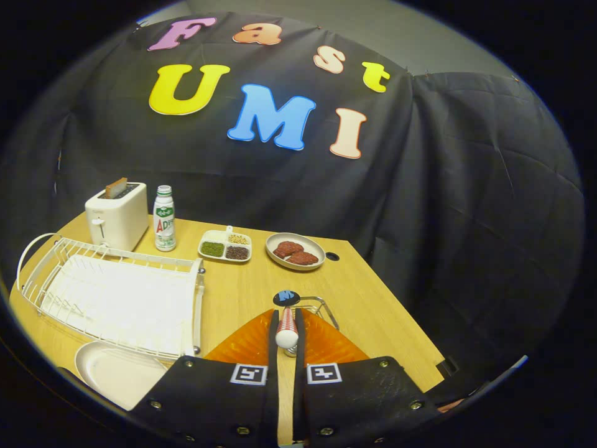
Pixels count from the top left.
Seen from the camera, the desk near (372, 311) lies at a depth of 45.5 cm.
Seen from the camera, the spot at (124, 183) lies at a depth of 42.0 cm.
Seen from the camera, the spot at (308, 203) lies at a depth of 99.6 cm.
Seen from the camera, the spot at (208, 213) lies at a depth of 83.5 cm.
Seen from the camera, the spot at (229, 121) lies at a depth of 71.1 cm.
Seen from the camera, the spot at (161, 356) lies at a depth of 17.1 cm.
